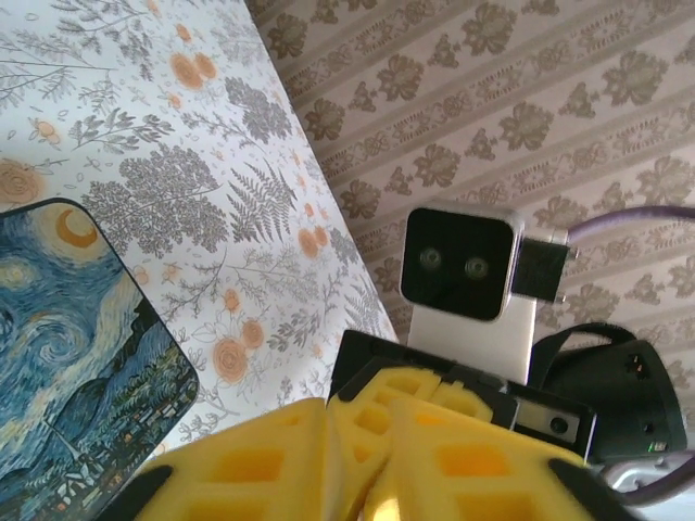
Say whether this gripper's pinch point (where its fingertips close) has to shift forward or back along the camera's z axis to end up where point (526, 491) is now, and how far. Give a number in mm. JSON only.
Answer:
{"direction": "back", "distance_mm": 35}

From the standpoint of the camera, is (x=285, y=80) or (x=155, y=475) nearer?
(x=155, y=475)

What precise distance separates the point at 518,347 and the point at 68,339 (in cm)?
19.3

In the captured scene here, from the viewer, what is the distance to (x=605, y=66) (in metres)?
0.538

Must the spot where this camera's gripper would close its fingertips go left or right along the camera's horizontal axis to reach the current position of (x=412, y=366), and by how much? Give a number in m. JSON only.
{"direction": "right", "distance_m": 0.020}

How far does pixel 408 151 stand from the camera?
653 mm

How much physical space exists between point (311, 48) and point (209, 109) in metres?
0.274

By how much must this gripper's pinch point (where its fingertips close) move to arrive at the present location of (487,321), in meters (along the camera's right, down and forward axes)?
(0.049, -0.012, 0.065)

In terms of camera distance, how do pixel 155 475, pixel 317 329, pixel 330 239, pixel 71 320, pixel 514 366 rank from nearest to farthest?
pixel 155 475 → pixel 514 366 → pixel 71 320 → pixel 317 329 → pixel 330 239

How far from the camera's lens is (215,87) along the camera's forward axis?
1.593 feet

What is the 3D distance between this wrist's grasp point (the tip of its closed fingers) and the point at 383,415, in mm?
31

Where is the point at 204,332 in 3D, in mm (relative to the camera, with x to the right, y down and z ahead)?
(-123, 60, 356)

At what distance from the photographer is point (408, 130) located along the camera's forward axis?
2.113 ft

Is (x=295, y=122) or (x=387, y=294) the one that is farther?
(x=387, y=294)

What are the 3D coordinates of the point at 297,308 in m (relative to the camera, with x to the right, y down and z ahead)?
(-0.062, 0.054, 0.482)

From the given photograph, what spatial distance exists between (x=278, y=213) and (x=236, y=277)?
0.417 feet

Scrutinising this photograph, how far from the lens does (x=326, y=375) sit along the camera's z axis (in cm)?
49.0

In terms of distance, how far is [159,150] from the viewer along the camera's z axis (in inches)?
14.87

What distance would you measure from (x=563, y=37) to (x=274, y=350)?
1.745ft

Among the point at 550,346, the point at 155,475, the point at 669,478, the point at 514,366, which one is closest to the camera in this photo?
the point at 155,475

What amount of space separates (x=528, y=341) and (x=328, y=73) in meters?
0.606

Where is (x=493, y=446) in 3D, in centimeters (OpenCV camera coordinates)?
(2.4, 3.1, 7.0)

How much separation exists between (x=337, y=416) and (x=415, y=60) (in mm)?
605

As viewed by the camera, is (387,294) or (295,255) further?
(387,294)

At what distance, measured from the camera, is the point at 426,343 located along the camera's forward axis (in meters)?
0.180

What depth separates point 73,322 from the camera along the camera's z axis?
0.633ft

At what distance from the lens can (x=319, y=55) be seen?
657 millimetres
